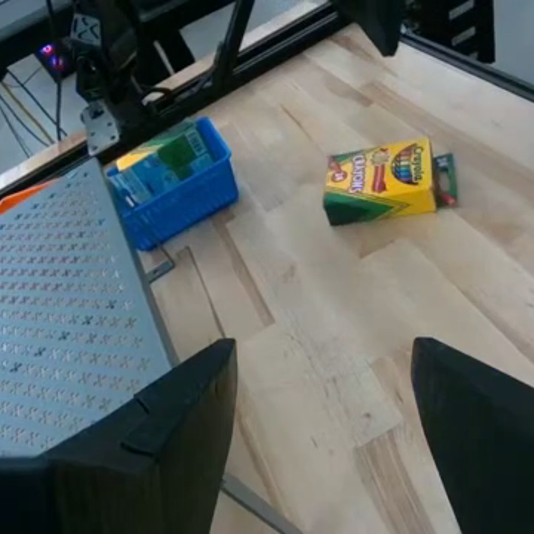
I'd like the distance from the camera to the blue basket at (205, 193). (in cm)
50.5 centimeters or so.

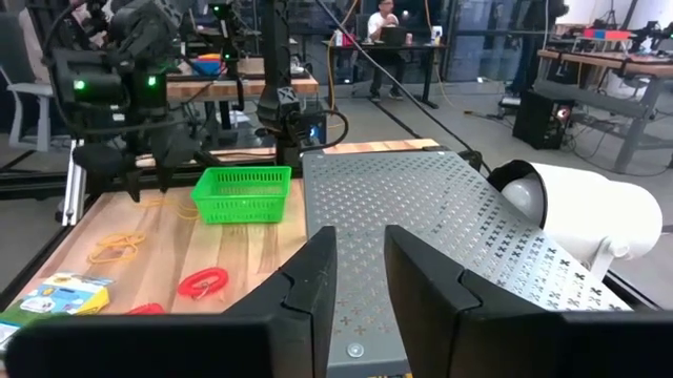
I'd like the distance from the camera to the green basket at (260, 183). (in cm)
63.6 centimeters or so.

